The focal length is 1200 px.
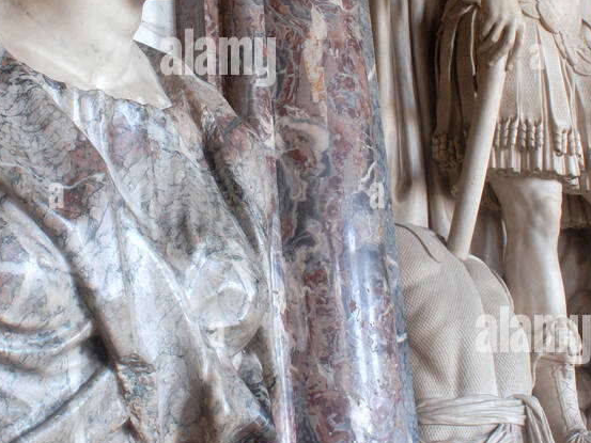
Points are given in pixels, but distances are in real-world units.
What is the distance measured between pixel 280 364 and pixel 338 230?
50 centimetres

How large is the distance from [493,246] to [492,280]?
0.75 meters

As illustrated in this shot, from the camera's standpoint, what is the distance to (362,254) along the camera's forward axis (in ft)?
8.56

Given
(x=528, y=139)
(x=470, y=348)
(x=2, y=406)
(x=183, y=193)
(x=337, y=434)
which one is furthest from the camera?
(x=528, y=139)

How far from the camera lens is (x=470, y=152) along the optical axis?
12.3ft

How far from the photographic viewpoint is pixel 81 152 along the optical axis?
157 centimetres

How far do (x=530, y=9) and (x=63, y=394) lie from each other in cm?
288

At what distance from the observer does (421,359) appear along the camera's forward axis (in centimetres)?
326

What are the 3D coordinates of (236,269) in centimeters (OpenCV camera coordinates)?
(-8, 7, 171)

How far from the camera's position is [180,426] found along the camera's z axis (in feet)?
5.20

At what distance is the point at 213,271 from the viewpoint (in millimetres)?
1682

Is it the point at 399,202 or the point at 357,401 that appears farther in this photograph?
the point at 399,202

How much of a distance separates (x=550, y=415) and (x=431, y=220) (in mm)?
731

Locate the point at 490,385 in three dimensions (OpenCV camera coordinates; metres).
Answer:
(0.51, 0.43, 3.25)

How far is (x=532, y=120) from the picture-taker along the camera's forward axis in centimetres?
389

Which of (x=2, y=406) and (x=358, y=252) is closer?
(x=2, y=406)

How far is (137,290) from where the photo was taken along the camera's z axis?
1.54 metres

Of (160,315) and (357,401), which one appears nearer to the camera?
(160,315)

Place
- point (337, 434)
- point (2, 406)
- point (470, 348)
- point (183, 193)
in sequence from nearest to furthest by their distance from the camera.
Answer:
point (2, 406) < point (183, 193) < point (337, 434) < point (470, 348)

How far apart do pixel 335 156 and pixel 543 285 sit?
144 cm

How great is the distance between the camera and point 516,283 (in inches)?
154

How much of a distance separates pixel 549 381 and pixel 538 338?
0.42 ft

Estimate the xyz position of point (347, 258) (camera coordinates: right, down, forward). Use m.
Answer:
(0.11, 0.08, 2.58)
